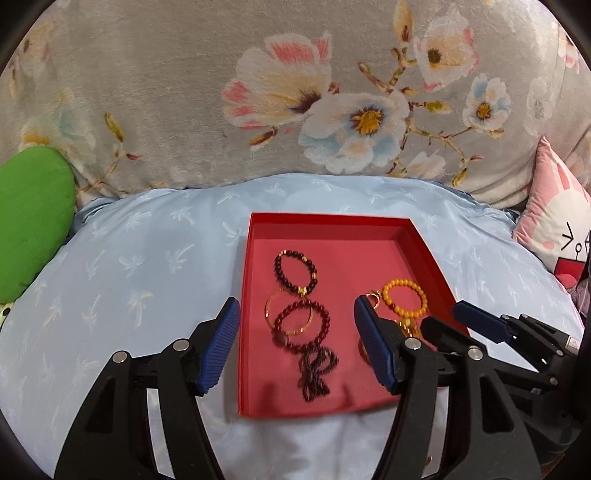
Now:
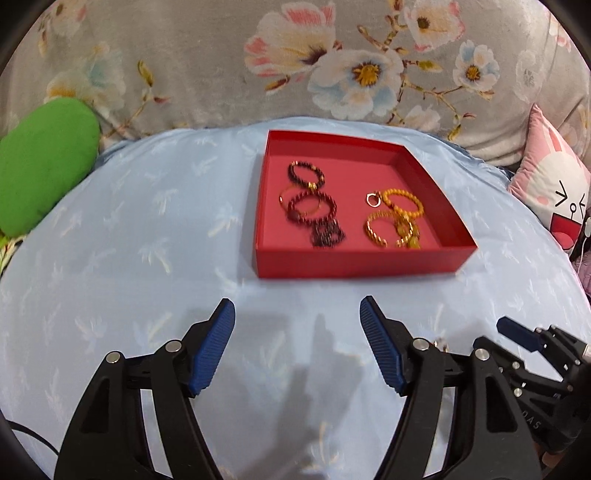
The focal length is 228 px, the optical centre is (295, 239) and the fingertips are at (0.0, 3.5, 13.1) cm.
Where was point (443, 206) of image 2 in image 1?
[447, 301]
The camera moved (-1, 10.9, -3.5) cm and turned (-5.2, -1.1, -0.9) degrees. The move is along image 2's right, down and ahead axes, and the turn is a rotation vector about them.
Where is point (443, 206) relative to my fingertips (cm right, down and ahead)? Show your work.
Match in image 1: (447, 301)
Lens distortion: too large to triangulate
Depth by eye ≈ 25.8 cm
Right of the camera ≈ 19.9 cm
Down from the camera ≈ -4.4 cm
From the fingertips = (right, down, depth) - fingertips = (19.9, -4.4, 25.8) - (0.0, 3.5, 13.1) = (19.9, -7.9, 12.7) cm
Is that point where the fingertips would close? no
